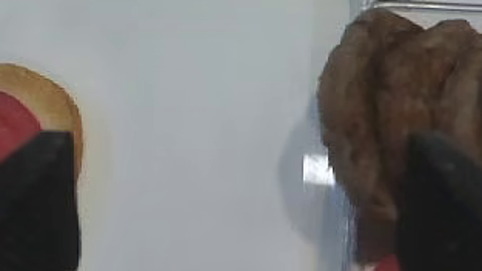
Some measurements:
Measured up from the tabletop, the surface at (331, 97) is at 0.072 meters.
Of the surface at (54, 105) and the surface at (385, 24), the surface at (385, 24) is higher.
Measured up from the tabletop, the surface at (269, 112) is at 0.000 meters.
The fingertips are 0.233 meters off the tabletop.
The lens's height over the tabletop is 0.352 meters.
